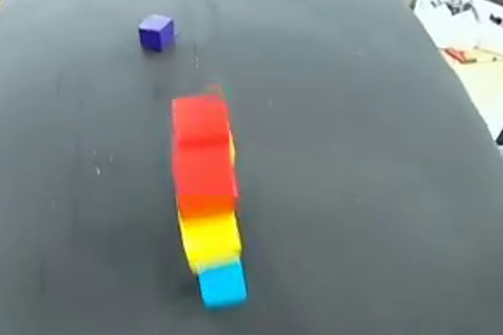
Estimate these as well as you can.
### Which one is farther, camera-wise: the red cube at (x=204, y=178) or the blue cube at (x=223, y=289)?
The blue cube.

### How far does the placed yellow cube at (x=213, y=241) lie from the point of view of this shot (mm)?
193 mm.

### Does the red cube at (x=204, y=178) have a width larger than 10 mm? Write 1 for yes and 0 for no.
1

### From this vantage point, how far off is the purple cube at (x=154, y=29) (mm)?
345 mm.

